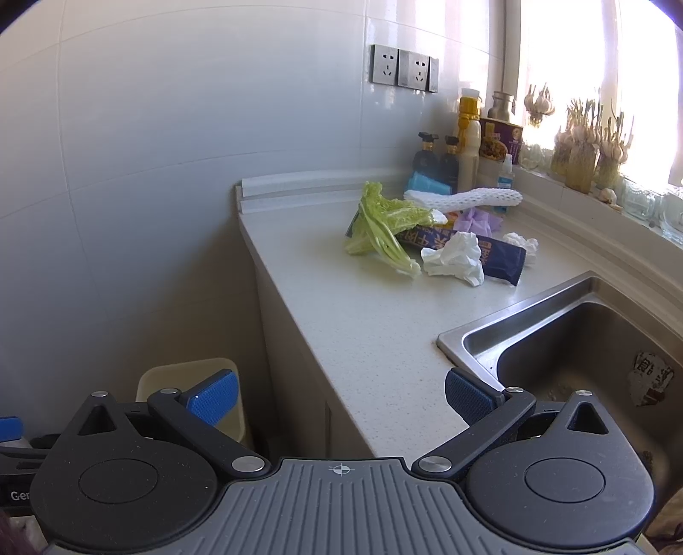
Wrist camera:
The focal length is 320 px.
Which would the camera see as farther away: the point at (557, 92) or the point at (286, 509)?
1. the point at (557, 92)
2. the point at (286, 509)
1.
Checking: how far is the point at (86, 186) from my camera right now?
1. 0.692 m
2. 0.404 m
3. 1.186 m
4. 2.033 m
2.
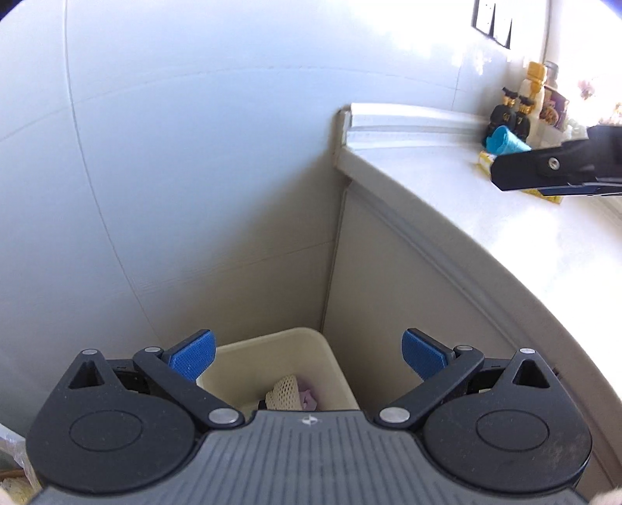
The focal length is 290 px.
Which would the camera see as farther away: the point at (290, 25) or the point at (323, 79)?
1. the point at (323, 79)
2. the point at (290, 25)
1.
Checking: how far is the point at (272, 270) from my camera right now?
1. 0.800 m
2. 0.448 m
2.
